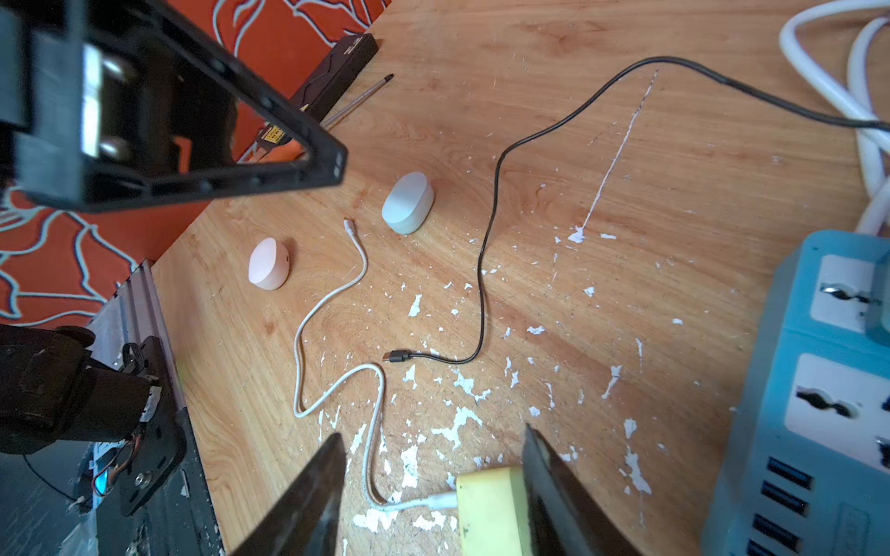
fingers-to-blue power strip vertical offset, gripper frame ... down: 3.8 centimeters
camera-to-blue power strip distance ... 12.2 centimeters
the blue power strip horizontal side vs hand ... right
